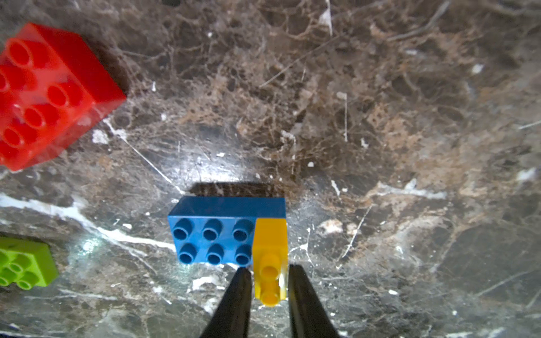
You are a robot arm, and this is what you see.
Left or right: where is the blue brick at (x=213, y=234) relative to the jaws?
Left.
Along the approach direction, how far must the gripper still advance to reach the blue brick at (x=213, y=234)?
Roughly 1.5 centimetres.
